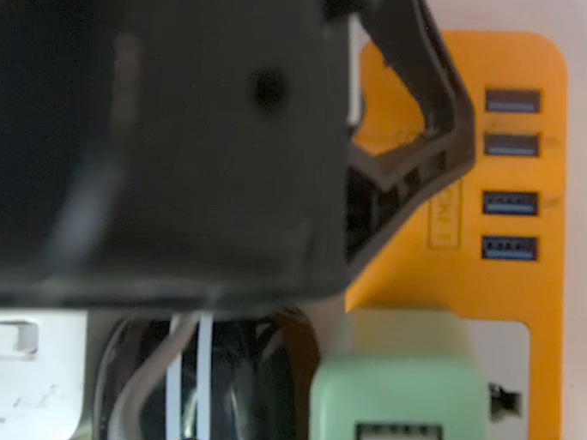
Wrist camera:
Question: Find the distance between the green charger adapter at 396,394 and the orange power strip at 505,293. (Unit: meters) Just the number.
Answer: 0.053

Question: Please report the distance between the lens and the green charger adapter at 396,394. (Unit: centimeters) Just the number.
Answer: 8.2

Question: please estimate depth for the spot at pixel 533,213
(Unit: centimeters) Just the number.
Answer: 12.3

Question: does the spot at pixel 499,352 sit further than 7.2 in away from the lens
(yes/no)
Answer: no

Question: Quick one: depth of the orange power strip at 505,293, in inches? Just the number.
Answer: 4.9

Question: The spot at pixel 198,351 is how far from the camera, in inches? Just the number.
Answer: 5.5

